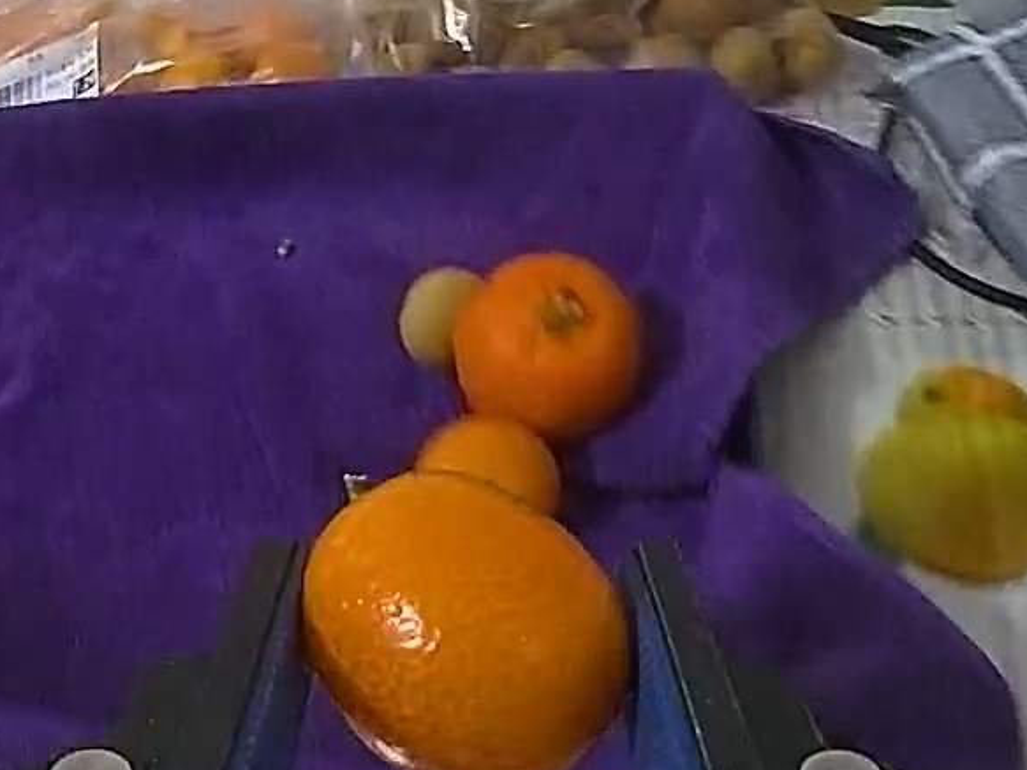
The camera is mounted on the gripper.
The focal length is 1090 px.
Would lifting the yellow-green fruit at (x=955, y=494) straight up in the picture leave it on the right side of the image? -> yes
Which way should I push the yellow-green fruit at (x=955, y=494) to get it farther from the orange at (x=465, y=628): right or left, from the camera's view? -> right
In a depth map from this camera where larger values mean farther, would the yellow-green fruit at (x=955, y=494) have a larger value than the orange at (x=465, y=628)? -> yes
